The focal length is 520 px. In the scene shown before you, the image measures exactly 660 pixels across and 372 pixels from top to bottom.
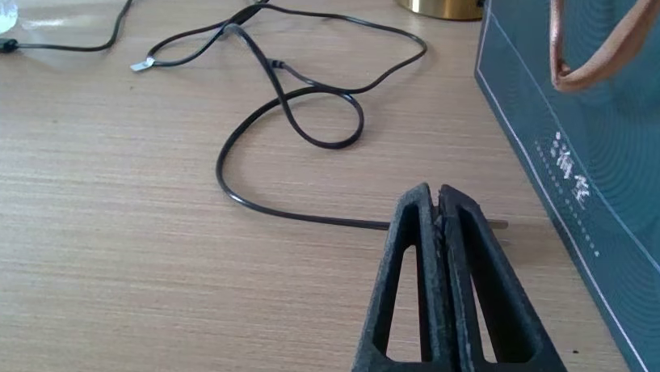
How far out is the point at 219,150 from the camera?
37.3 cm

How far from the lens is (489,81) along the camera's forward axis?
14.78 inches

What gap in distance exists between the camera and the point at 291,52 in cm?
46.3

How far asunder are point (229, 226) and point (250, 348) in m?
0.087

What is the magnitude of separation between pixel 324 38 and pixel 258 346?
30.6 centimetres

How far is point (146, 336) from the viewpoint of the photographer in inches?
10.57

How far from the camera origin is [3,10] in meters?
0.498

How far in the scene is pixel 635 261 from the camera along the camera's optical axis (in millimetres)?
218

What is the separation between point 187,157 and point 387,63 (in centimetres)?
18.1

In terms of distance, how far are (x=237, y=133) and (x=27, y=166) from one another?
0.139m

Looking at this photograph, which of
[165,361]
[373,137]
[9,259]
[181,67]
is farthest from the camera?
[181,67]

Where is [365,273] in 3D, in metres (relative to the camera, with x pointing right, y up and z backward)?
(0.019, -0.048, -0.283)

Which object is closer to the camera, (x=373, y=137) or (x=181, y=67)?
(x=373, y=137)

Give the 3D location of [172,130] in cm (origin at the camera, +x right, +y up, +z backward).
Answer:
(-11.2, 3.9, -39.3)

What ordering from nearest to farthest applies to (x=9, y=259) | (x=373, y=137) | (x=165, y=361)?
(x=165, y=361) < (x=9, y=259) < (x=373, y=137)

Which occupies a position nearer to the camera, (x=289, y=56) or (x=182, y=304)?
(x=182, y=304)

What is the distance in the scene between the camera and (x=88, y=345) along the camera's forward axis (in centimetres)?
26.8

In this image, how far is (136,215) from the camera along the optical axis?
0.331 m

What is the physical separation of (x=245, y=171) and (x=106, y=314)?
0.123 m

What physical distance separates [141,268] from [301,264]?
0.292 ft

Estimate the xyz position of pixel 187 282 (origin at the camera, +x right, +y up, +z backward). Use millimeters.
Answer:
(-77, -53, -291)

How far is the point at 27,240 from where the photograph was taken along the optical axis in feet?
1.063

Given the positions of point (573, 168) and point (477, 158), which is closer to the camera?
point (573, 168)
